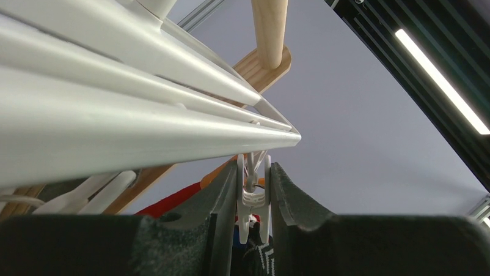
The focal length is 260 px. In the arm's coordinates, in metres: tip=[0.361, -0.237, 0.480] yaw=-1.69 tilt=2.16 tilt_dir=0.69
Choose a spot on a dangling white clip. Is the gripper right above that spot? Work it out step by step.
Dangling white clip: pixel (253, 196)
Where the gripper would land: (253, 165)
Error right in the image: about 0.011 m
Error up in the image: about -0.009 m
Image right, in the arm's axes = (cos(yaw), sin(yaw)) = (cos(-1.69), sin(-1.69)) = (-0.119, -0.993)
Image up, in the arm's axes = (-sin(yaw), cos(yaw)) = (0.993, -0.119)
Move = error right * image right + error up * image up = 0.011 * (-0.119, -0.993) + (-0.009) * (0.993, -0.119) = (-0.010, -0.010) m
New position = tip + move = (0.361, -0.237) + (-0.010, -0.010) = (0.351, -0.247) m
Length of the move = sqrt((-0.010)^2 + (-0.010)^2) = 0.014 m
Lined up (within 0.02 m)? 0.014 < 0.02, so yes
